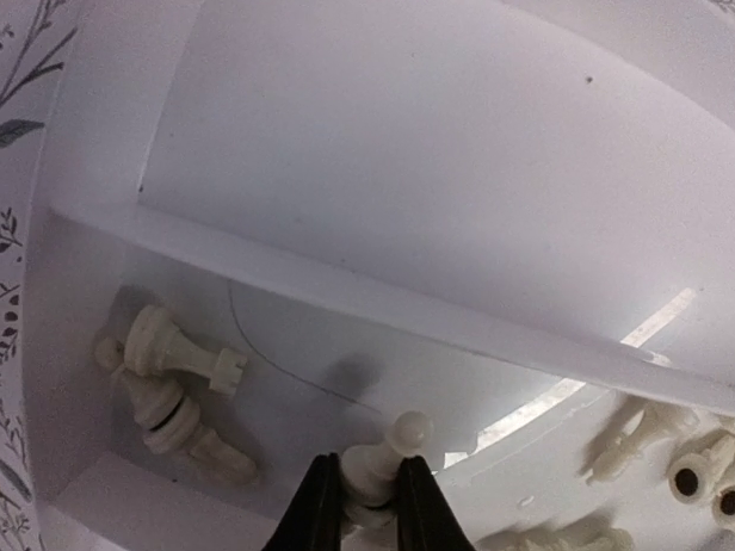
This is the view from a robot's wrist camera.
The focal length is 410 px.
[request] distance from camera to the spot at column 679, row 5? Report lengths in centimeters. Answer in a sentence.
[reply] The spot at column 679, row 5 lies at roughly 8.0 cm from the camera.
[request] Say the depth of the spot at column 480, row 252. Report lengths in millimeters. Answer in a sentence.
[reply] Relative to the camera, the spot at column 480, row 252 sits at a depth of 92 mm.
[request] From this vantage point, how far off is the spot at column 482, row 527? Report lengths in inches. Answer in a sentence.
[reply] Looking through the camera, the spot at column 482, row 527 is about 4.1 in away.
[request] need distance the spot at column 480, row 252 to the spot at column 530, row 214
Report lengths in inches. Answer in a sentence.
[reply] The actual distance between the spot at column 480, row 252 and the spot at column 530, row 214 is close to 0.6 in.
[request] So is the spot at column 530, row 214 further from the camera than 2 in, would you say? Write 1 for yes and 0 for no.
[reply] 1
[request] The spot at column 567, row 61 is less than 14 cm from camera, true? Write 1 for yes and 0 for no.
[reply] 1
